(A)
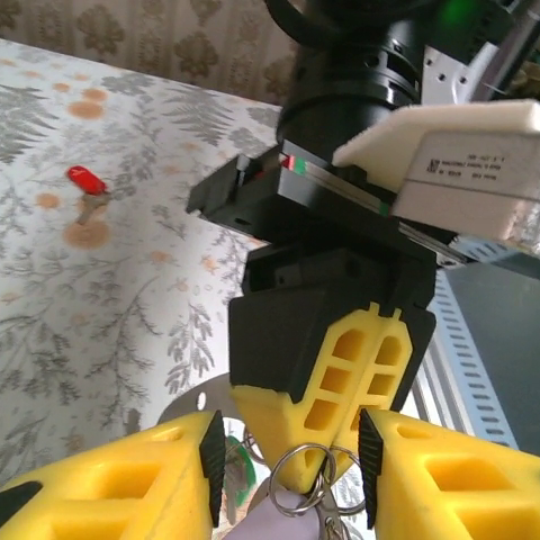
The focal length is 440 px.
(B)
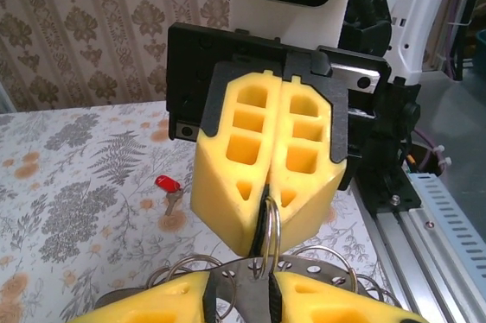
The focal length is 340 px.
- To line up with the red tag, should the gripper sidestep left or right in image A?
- Left.
